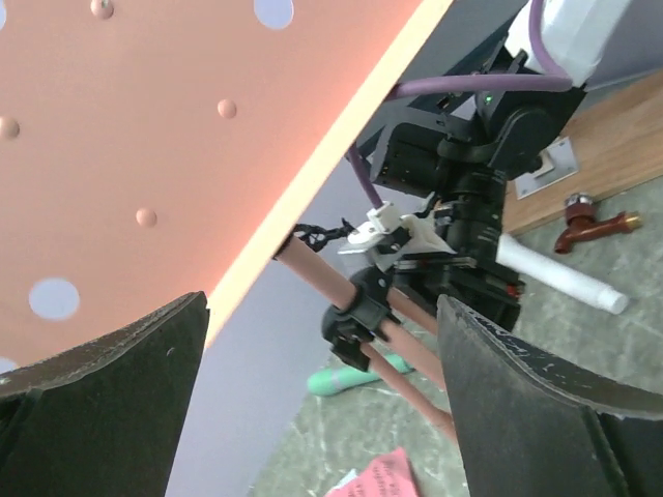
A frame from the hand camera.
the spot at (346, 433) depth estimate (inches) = 27.5
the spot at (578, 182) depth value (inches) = 26.1
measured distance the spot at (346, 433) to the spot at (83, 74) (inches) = 25.1
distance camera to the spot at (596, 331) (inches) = 20.2
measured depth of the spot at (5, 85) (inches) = 7.3
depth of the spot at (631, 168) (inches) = 24.0
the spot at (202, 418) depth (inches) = 29.3
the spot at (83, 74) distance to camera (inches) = 7.6
